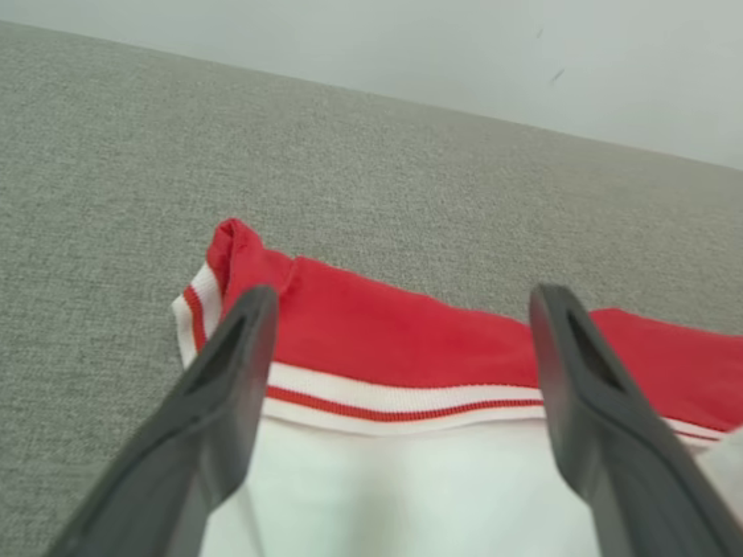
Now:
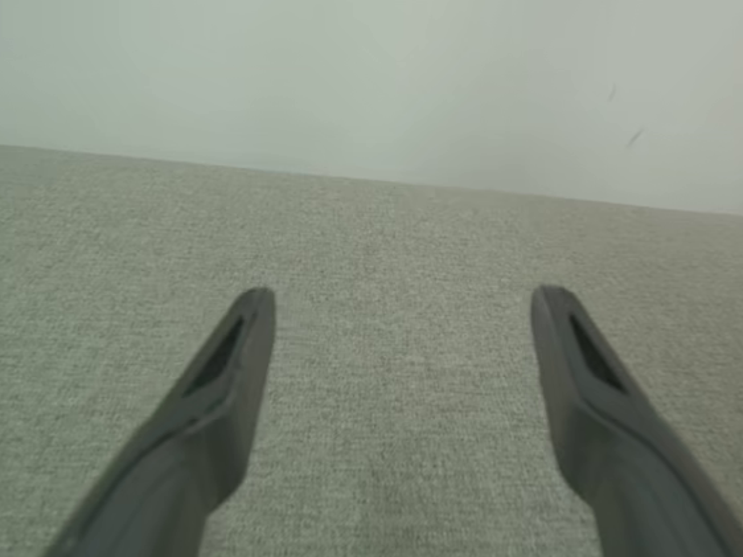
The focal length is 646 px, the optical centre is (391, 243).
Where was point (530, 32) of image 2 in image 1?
out of view
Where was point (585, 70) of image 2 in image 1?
[516, 8]
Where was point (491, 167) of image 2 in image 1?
[425, 90]
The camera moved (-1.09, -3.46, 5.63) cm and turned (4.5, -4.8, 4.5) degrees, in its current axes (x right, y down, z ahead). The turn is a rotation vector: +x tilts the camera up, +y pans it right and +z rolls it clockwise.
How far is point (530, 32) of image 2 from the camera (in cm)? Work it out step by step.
Same point in image 1: out of view, so can't triangulate
Depth by eye ≈ 49.0 cm
